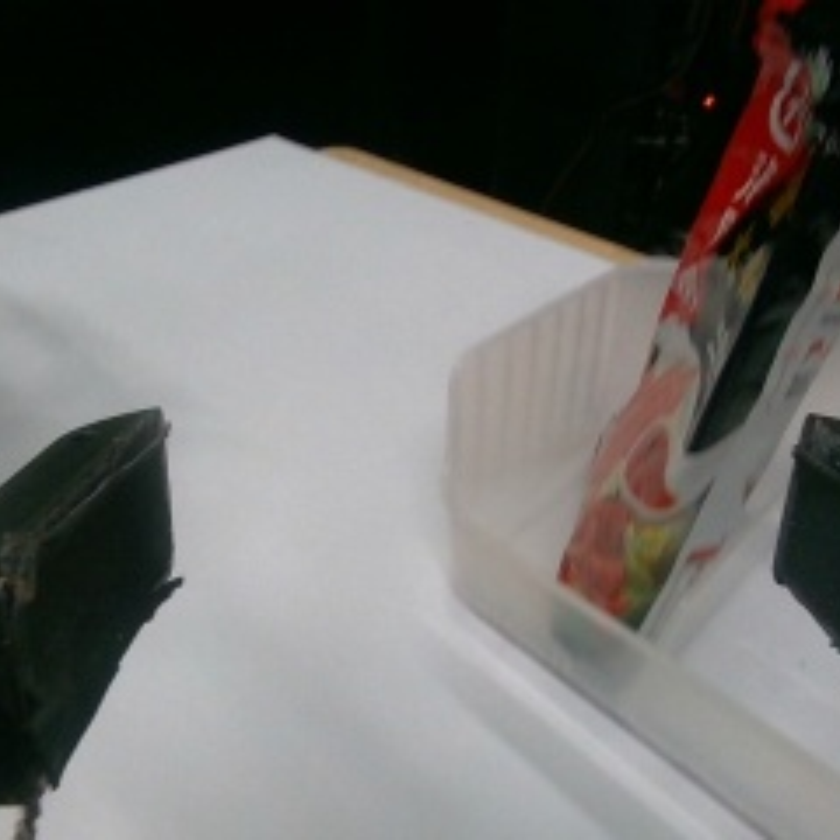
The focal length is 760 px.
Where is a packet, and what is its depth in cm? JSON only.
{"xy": [799, 211], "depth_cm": 15.7}
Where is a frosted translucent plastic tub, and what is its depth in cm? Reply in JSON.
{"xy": [817, 775], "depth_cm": 18.5}
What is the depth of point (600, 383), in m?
0.32
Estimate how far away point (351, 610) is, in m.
0.28
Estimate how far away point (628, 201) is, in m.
1.77
